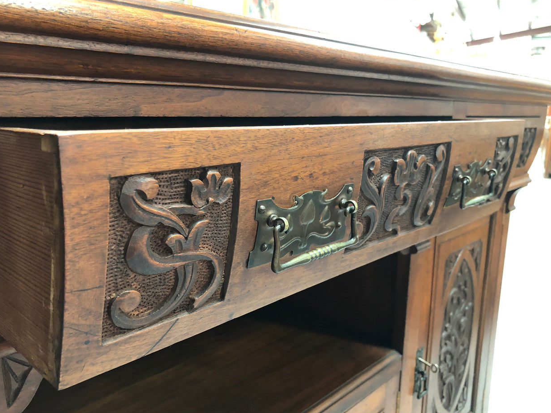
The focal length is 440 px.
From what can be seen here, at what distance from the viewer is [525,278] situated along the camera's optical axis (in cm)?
245

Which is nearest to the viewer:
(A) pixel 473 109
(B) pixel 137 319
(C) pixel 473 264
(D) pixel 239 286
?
(B) pixel 137 319

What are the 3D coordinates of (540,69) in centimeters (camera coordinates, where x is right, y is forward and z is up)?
(304, 504, 157)

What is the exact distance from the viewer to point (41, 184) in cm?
26

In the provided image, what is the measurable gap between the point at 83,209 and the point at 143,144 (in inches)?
2.2

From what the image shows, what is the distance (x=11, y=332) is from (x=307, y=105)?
1.12ft

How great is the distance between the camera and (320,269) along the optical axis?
0.48 metres

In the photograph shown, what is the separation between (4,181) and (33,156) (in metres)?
0.05

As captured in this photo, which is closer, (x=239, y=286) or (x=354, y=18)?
(x=239, y=286)

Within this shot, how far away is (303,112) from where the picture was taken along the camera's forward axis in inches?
18.5

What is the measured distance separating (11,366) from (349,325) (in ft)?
1.88

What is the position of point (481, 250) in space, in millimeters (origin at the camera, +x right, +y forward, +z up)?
(454, 964, -98)

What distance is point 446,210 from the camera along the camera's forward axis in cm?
67

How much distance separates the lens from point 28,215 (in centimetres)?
28

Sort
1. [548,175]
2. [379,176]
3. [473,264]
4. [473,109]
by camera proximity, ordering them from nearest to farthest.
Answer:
[379,176] < [473,109] < [473,264] < [548,175]

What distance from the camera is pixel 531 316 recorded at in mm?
2032

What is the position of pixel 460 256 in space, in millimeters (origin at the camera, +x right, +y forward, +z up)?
(368, 870, -99)

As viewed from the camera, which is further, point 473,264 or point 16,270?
point 473,264

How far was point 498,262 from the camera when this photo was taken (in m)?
1.04

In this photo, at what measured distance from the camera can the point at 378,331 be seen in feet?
2.58

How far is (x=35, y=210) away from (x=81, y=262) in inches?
1.7

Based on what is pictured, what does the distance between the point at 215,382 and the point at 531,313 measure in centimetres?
191

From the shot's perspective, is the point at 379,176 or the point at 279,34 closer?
the point at 279,34
